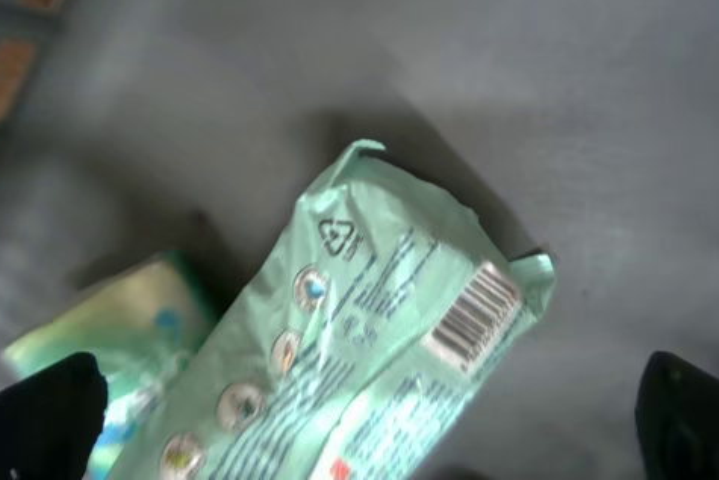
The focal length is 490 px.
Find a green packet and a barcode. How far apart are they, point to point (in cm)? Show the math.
Green packet: at (379, 315), depth ≈ 12.7 cm
Barcode: at (466, 333), depth ≈ 12.8 cm
Gap across the image ≈ 2.4 cm
Depth gap = 12.8 - 12.7 = 0.1 cm
Total distance = √(gap across the image² + depth gap²) = √(2.4² + 0.1²) = 2.4 cm
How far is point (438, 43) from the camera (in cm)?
13.8
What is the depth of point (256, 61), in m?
0.146
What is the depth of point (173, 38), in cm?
14.7
